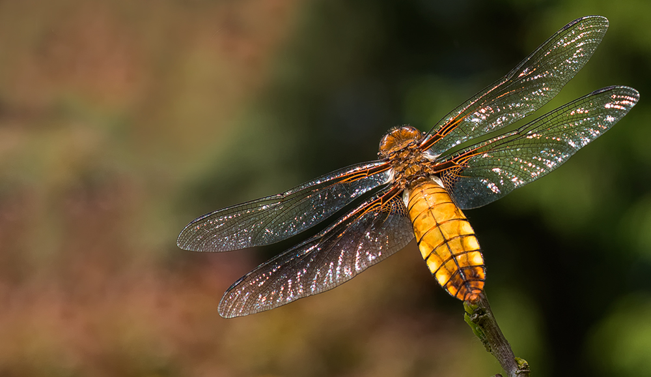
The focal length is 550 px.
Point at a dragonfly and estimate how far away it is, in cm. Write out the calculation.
Location: (418, 185)
Endpoints: (219, 302), (629, 87)
Apparent size = √((629 − 219)² + (302 − 87)²) = 463 px
Actual size ≈ 7.8 cm
Distance from the camera = focal length × actual size / apparent size = 550 × 7.8 / 463 = 9.3 cm
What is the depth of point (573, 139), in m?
0.087
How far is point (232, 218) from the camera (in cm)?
9.4
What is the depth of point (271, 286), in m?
0.090
